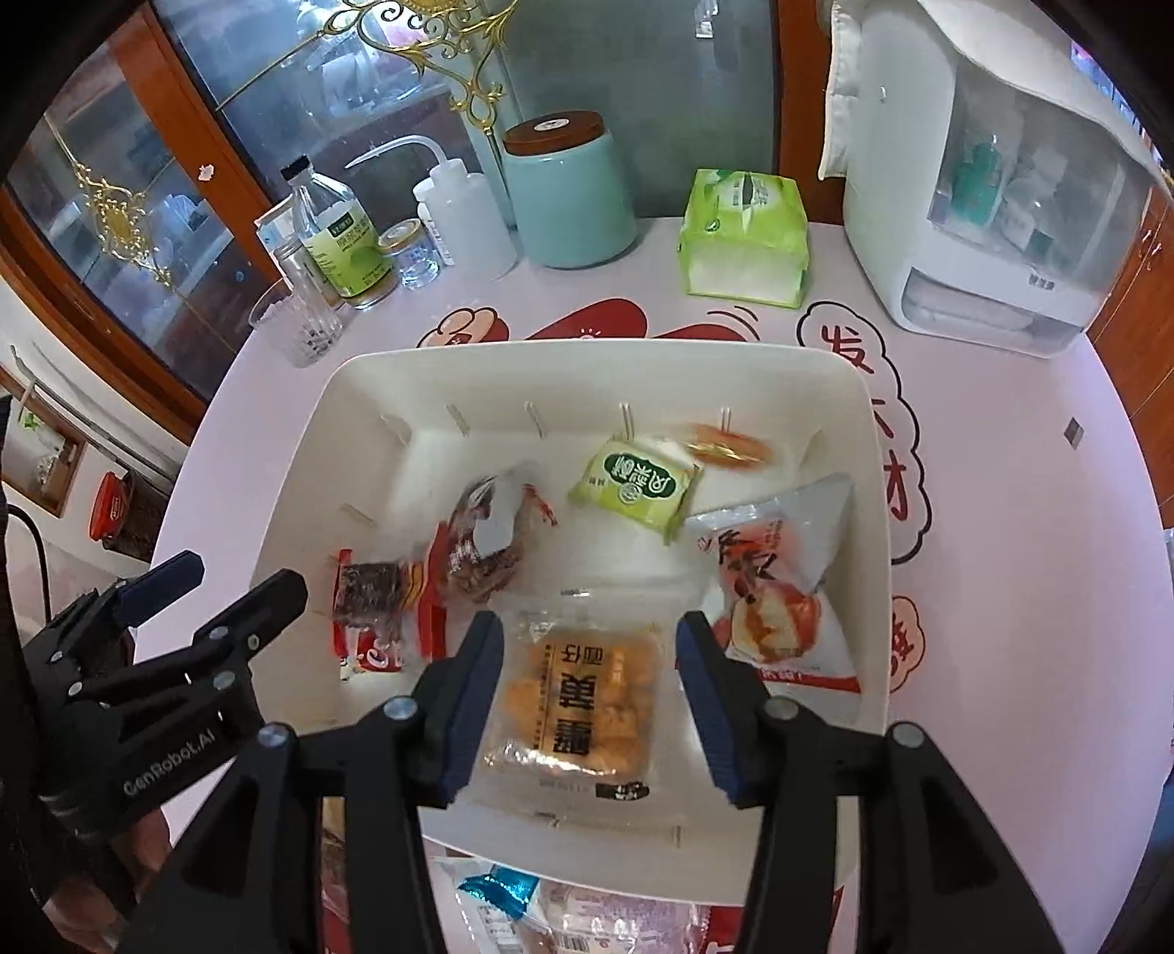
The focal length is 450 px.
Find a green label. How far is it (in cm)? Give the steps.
Position in the image: (637, 478)
Edge pixels: (612, 479), (669, 472)
Size in pixels = √((669 - 612)² + (479 - 472)²) = 57 px
Real size ≈ 3.4 cm
Depth = focal length · real size / size in pixels = 450 · 3.4 / 57 = 26.8 cm
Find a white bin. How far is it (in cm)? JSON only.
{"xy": [385, 459], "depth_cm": 30.6}
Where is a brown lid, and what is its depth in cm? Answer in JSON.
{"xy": [556, 130], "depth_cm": 26.9}
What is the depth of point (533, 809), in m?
0.183
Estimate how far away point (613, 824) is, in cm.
17.8
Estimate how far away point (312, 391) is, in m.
0.389
